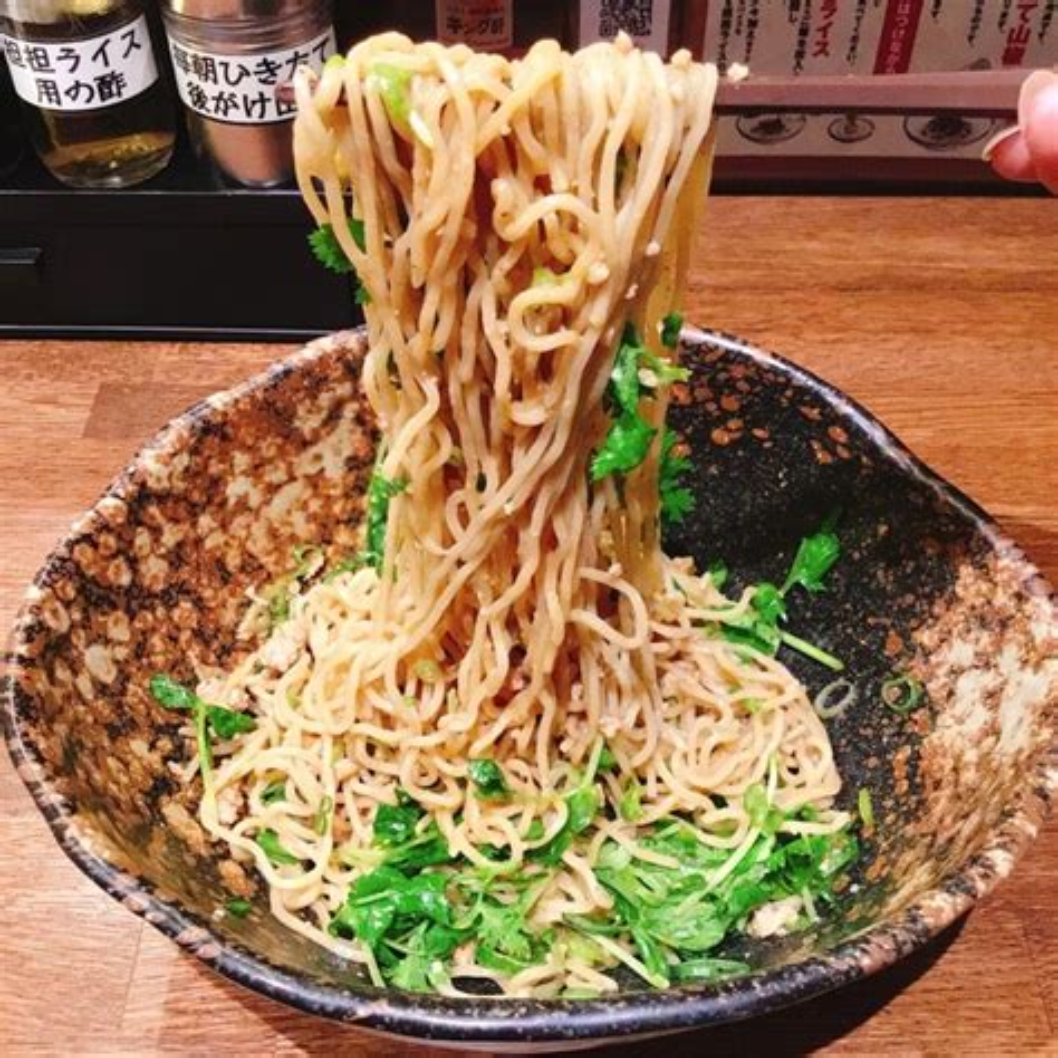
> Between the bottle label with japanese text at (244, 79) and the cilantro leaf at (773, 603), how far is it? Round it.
21 centimeters.
